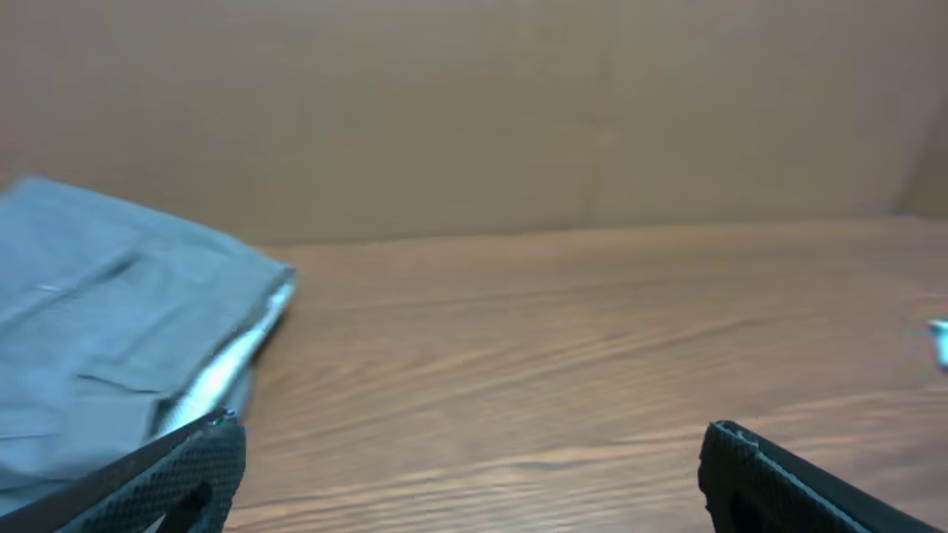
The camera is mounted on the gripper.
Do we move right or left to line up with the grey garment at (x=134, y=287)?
Left
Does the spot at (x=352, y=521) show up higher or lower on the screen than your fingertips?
Lower
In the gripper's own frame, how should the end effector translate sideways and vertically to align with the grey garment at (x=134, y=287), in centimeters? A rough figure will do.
Left: 24cm, down: 9cm
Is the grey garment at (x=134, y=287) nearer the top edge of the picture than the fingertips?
Yes
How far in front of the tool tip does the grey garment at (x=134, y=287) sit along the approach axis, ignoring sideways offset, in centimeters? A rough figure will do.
Approx. 23cm
